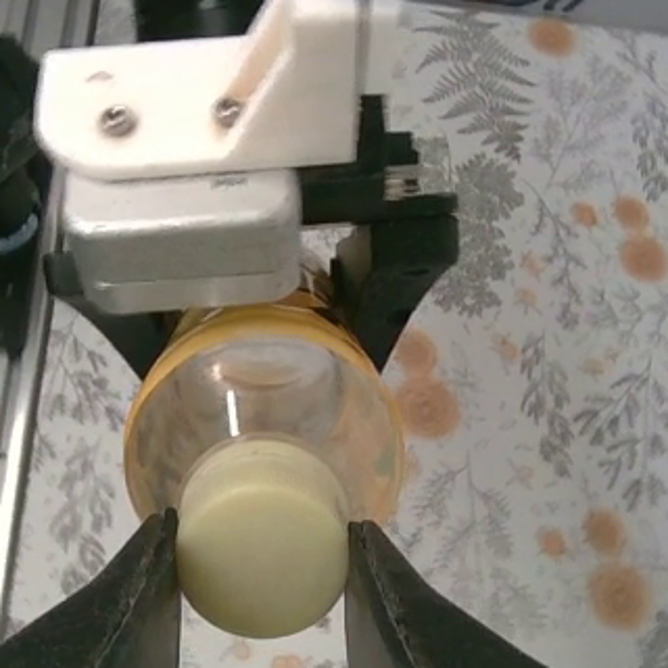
If someone meant to list the pale yellow cap at column 257, row 539 and the bottle at column 153, row 435 from left to right but mistakenly went right to left, which would they name first, the pale yellow cap at column 257, row 539 or the bottle at column 153, row 435?
Answer:
The pale yellow cap.
Which way, left or right in the camera's view, would the bottle at column 153, row 435 move if kicked on the side turned away from the pale yellow cap at column 257, row 539?
Answer:
Right.
